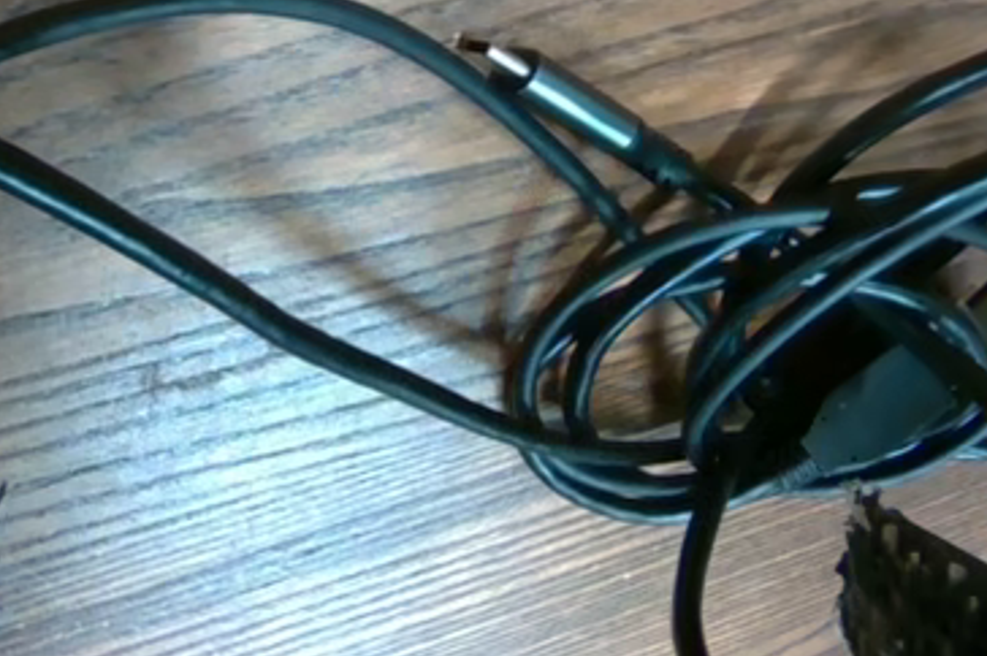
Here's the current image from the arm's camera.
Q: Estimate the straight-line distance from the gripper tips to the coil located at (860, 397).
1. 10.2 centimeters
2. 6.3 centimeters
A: 1.
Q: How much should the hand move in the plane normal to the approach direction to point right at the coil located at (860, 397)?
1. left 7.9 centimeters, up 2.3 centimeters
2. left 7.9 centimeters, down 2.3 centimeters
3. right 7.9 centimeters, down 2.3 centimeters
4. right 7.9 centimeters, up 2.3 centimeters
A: 3.
